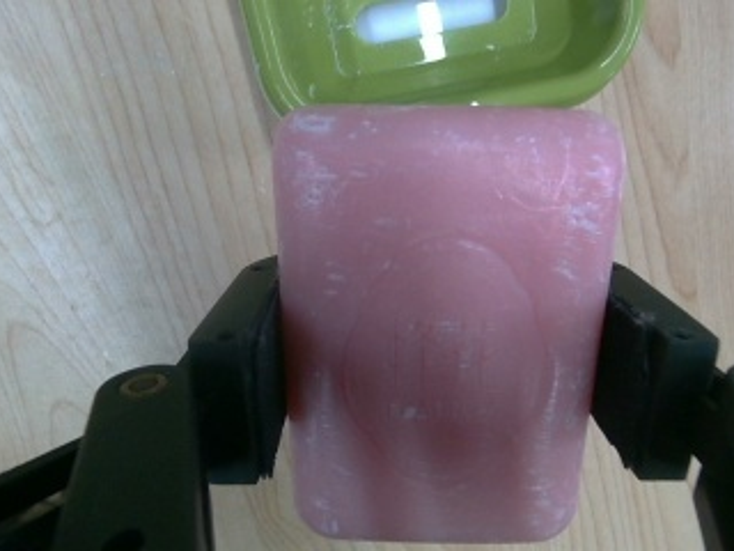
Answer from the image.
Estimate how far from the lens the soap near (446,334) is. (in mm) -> 73 millimetres
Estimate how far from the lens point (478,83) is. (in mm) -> 119 millimetres
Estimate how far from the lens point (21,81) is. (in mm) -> 145 millimetres
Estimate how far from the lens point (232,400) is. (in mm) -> 69 millimetres
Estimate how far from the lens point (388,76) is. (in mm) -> 138 millimetres
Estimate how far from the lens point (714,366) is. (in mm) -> 67 millimetres
